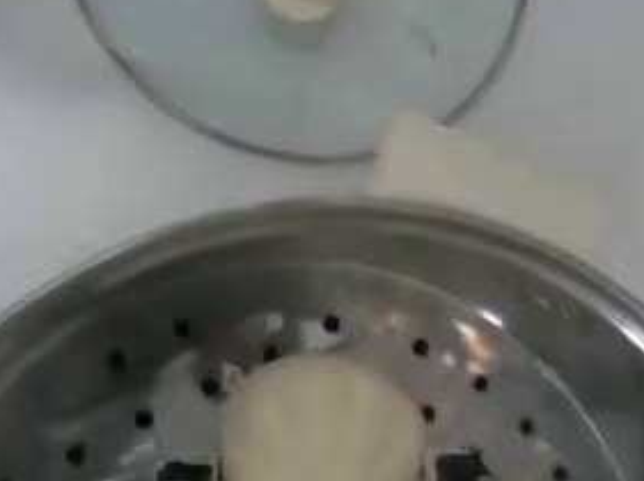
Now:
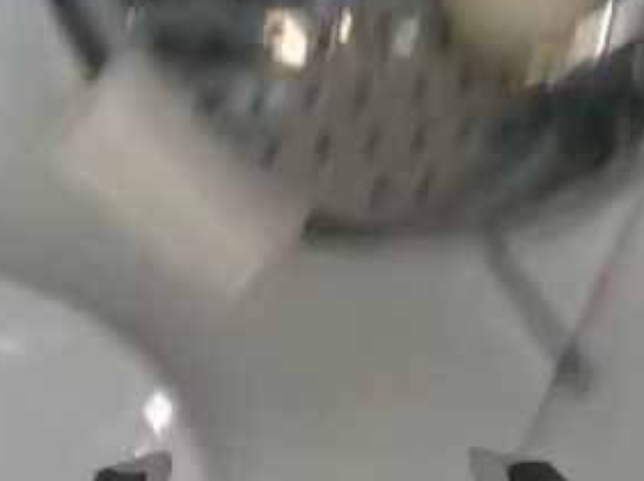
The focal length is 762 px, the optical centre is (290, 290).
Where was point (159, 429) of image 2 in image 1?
out of view
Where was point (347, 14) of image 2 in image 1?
out of view
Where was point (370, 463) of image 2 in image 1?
out of view
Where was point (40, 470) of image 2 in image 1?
out of view
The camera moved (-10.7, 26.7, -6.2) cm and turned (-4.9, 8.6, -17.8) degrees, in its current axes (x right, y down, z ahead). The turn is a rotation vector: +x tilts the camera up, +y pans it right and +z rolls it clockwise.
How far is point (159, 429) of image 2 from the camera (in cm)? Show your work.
Match in image 1: out of view, so can't triangulate
Depth ≈ 44.4 cm
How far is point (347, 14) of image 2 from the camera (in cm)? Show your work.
Match in image 1: out of view, so can't triangulate
Depth ≈ 33.0 cm
